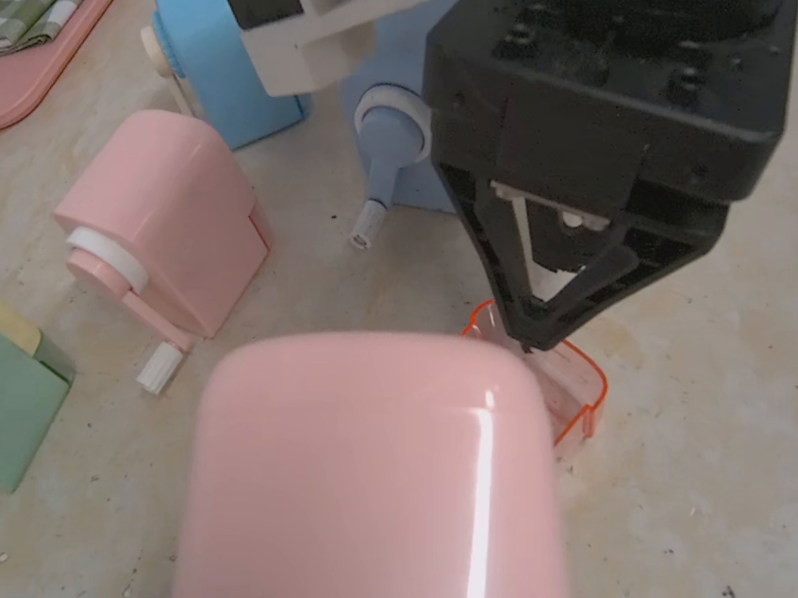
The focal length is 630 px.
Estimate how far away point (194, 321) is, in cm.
28.1
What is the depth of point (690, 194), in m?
0.125
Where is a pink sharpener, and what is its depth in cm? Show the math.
Position in the image: (163, 223)
Endpoints: (85, 171), (232, 309)
Apparent span = √((232 − 85)² + (309 − 171)²) = 202 px
Real span ≈ 8.3 cm
Depth = focal length × real span ÷ apparent span = 630 × 8.3 ÷ 202 = 25.9 cm
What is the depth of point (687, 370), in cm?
23.8
